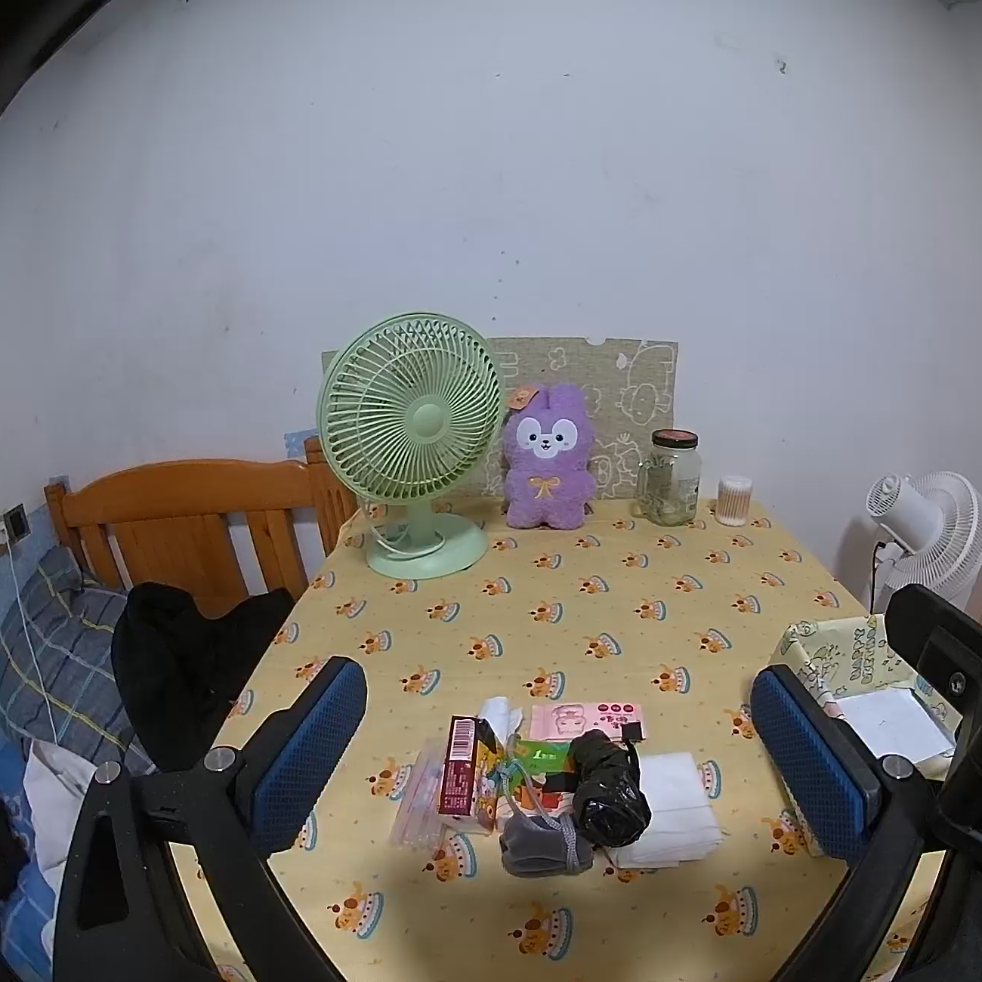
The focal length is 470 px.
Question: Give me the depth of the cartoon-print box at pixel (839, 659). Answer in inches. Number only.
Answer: 12.7

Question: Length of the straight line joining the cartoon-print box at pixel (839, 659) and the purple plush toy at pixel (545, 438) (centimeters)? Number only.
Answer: 49.6

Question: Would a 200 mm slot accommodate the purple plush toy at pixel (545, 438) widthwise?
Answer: Yes.

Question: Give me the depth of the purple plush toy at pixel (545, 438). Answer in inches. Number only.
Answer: 26.7

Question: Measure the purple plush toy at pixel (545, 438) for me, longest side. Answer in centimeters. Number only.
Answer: 21.4

